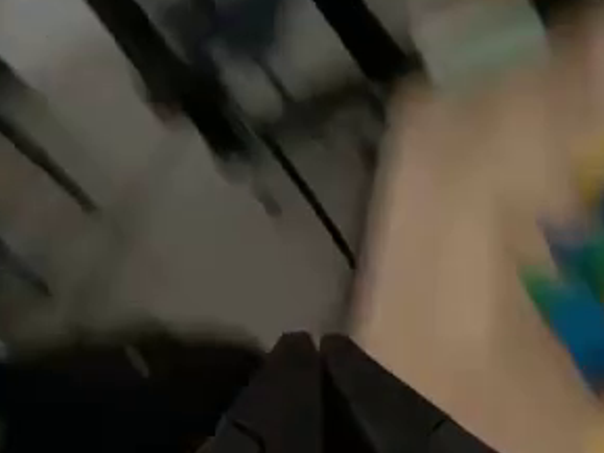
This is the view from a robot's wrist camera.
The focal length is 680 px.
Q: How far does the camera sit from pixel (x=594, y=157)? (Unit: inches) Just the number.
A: 20.7
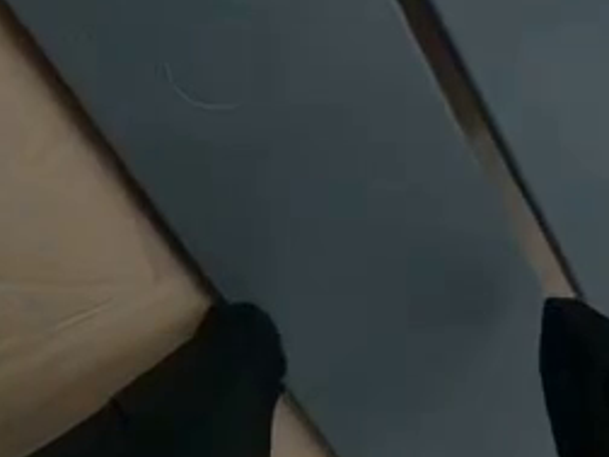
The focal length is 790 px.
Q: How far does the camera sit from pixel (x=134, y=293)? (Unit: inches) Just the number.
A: 3.8
